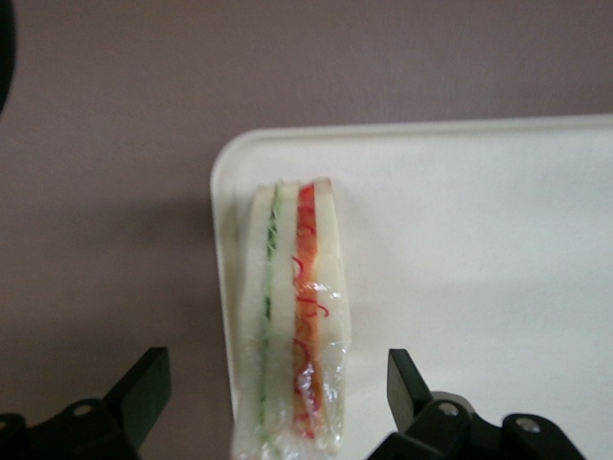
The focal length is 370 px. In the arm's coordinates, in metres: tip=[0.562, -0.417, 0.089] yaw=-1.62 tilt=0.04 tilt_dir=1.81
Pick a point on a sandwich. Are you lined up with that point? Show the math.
Sandwich: pixel (292, 317)
Going straight down, the gripper lands at: (281, 354)
Offset right in the picture ≈ 0.005 m
Offset up in the picture ≈ 0.015 m
Picture right, in the arm's axes = (cos(yaw), sin(yaw)) = (cos(-1.62), sin(-1.62)) = (-0.049, -0.999)
Picture up, in the arm's axes = (-sin(yaw), cos(yaw)) = (0.999, -0.049)
Move = offset right × picture right + offset up × picture up = 0.005 × (-0.049, -0.999) + 0.015 × (0.999, -0.049) = (0.015, -0.006) m
New position = tip + move = (0.562, -0.417) + (0.015, -0.006) = (0.577, -0.423) m
Distance to move = √(0.015² + (-0.006)²) = 0.016 m
Lined up (within 0.02 m)? 0.016 < 0.02, so yes
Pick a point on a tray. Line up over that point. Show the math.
Tray: pixel (479, 269)
Going straight down, the gripper lands at: (281, 354)
Offset right in the picture ≈ 0.123 m
Offset up in the picture ≈ 0.013 m
Picture right, in the arm's axes = (cos(yaw), sin(yaw)) = (cos(-1.62), sin(-1.62)) = (-0.049, -0.999)
Picture up, in the arm's axes = (-sin(yaw), cos(yaw)) = (0.999, -0.049)
Move = offset right × picture right + offset up × picture up = 0.123 × (-0.049, -0.999) + 0.013 × (0.999, -0.049) = (0.007, -0.124) m
New position = tip + move = (0.562, -0.417) + (0.007, -0.124) = (0.569, -0.541) m
Distance to move = √(0.007² + (-0.124)²) = 0.124 m
Already lined up (within 0.02 m)? 0.124 ≥ 0.02, so no
